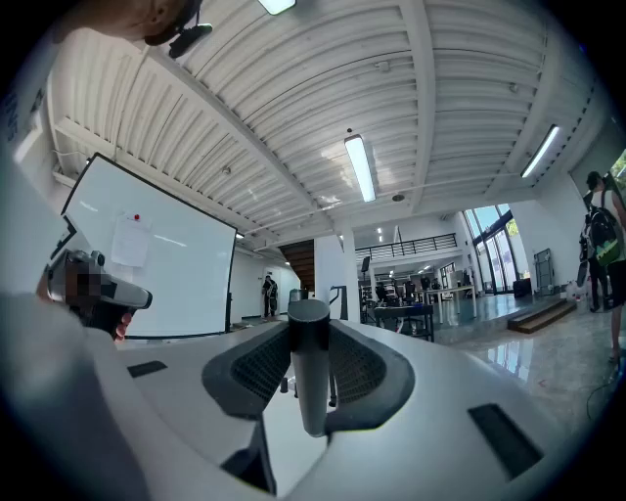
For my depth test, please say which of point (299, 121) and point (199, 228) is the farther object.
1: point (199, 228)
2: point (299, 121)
2
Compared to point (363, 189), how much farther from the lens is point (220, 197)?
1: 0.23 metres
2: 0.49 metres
2
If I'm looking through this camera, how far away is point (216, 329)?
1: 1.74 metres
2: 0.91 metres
2
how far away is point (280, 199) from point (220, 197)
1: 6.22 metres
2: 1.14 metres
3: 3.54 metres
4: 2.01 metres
2
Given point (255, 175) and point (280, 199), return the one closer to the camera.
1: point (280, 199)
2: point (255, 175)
2
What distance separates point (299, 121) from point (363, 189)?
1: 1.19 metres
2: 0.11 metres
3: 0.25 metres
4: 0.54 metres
1
